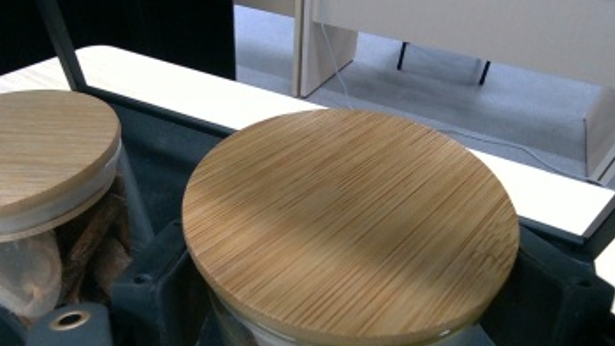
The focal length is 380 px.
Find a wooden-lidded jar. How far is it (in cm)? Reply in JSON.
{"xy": [25, 144], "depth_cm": 11.6}
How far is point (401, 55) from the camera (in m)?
2.034
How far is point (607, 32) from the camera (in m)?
1.094
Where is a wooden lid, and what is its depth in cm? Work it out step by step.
Position in the image: (352, 223)
Edge pixels: (182, 208), (515, 249)
Size in pixels = √((515 - 182)² + (249 - 208)²) = 336 px
Physical size ≈ 5.9 cm
Depth = focal length × physical size / size in pixels = 380 × 5.9 / 336 = 6.7 cm
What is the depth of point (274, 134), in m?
0.082
